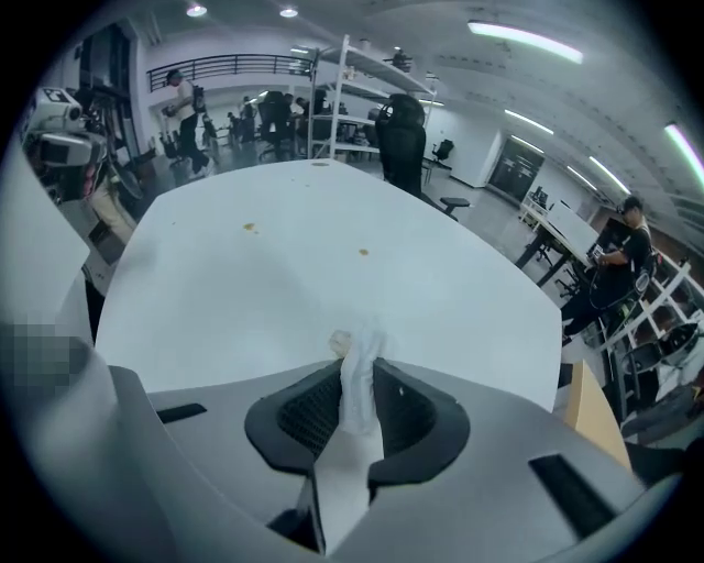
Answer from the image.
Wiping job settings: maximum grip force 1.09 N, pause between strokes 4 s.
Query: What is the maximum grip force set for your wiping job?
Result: 1.09 N
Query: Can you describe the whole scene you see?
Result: My gripper is holding a crumpled white piece of material over a white tabletop marked with a few small brown spots. Around it is a large indoor workspace with office chairs, metal shelving and bright ceiling lights. A few people are standing or sitting in the background.
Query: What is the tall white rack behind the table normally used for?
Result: It is normally used for storing things on its shelves.
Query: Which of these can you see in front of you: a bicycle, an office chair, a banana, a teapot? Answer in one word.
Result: Chair
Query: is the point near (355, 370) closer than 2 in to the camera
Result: no
